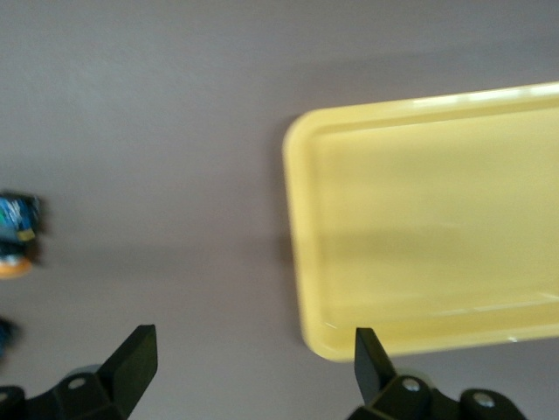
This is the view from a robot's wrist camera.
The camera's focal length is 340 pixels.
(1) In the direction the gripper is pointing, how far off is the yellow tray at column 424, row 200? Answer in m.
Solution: Approximately 0.188 m
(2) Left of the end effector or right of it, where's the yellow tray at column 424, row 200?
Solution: Right
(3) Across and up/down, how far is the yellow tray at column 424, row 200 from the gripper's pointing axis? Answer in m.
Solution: Right 0.159 m, then up 0.049 m
